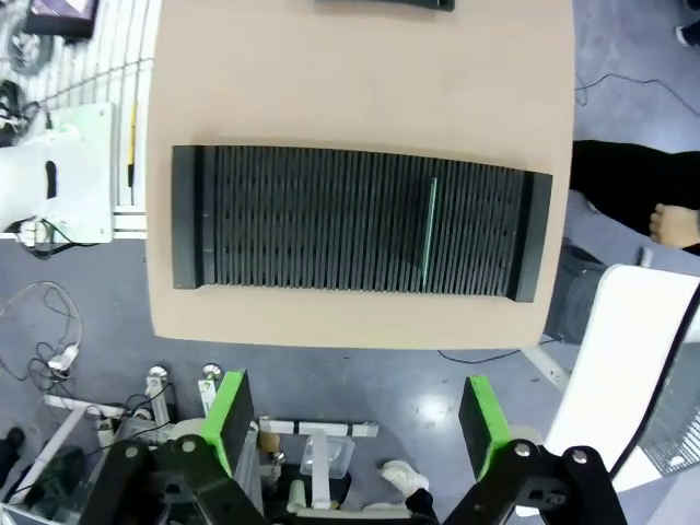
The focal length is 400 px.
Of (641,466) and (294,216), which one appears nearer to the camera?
(294,216)

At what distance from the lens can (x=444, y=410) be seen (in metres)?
1.681

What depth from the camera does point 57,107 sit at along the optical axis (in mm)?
525

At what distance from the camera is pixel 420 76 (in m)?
0.459

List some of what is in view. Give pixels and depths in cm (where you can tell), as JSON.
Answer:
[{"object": "board", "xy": [429, 234]}, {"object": "rack", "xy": [307, 219], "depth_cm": 47.7}]

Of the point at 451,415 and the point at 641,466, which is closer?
the point at 641,466

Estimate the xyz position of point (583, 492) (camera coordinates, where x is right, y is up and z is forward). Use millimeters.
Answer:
(56, -52, 71)

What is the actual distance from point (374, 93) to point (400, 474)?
165.6 centimetres

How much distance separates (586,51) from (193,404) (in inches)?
90.46

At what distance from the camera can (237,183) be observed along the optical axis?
0.457 metres

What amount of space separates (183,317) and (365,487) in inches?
65.07

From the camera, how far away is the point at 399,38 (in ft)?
1.450

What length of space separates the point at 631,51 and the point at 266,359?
2160 mm

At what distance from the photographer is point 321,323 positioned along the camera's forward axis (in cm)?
53.7

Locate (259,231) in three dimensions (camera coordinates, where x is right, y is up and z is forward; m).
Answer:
(-0.112, 0.052, 0.477)

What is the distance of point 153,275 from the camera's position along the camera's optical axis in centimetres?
49.6

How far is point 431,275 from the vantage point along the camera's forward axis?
1.675 ft

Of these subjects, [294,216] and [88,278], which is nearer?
[294,216]
